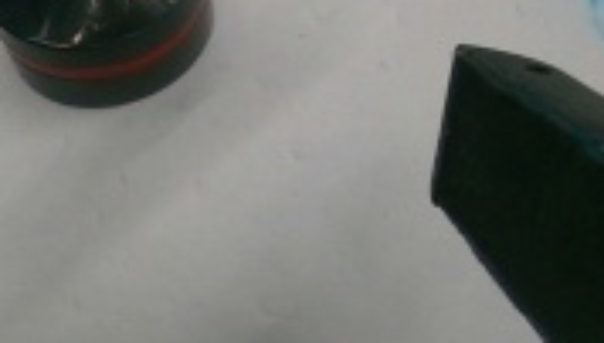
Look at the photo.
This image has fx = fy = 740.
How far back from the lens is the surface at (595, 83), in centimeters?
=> 17 centimeters
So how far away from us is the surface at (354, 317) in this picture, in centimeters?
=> 14 centimeters
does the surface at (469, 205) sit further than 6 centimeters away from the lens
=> Yes
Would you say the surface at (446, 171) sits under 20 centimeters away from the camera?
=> Yes
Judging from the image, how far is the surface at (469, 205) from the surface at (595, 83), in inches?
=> 3 inches
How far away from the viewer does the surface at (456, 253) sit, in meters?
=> 0.15 meters
